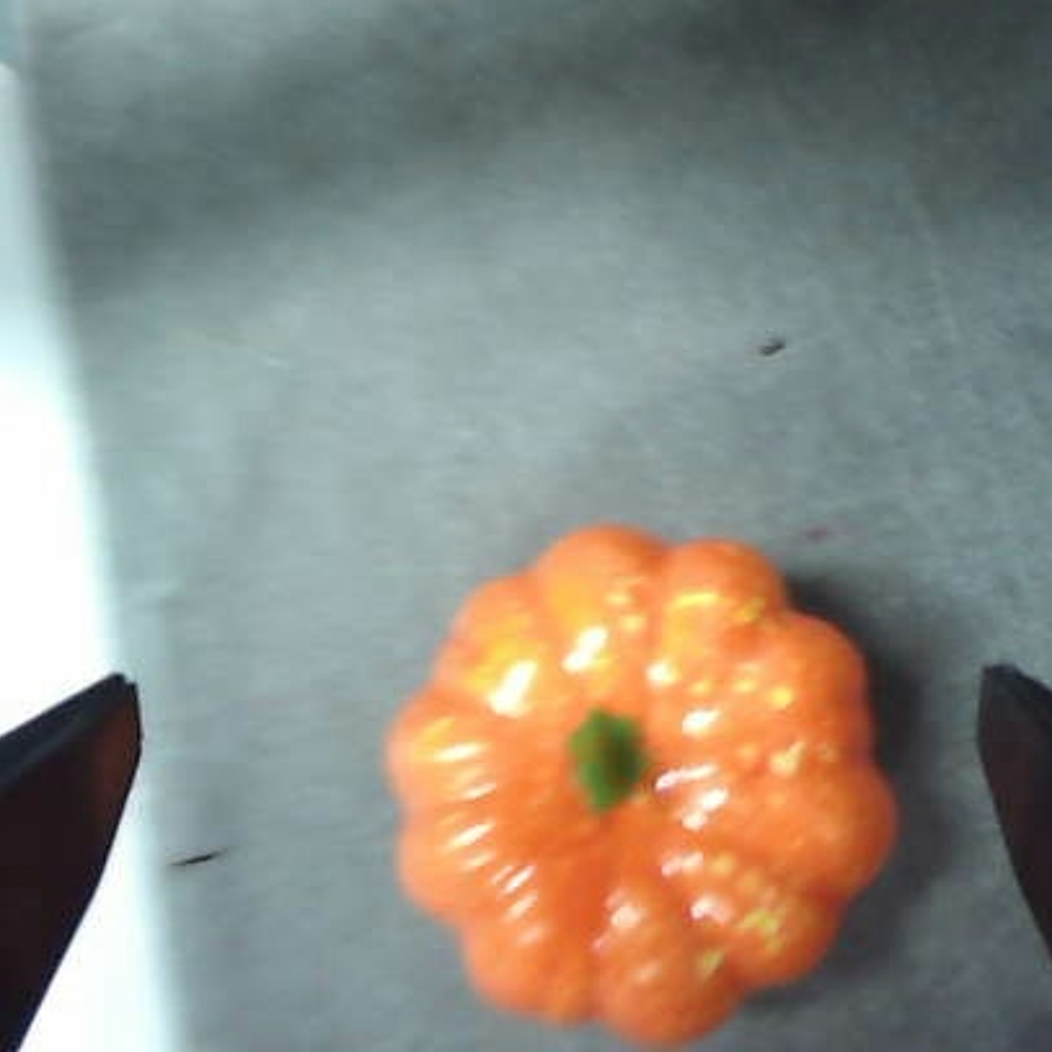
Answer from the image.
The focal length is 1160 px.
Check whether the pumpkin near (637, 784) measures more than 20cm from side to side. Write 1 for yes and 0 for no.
0

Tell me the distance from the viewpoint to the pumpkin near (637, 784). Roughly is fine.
0.18m

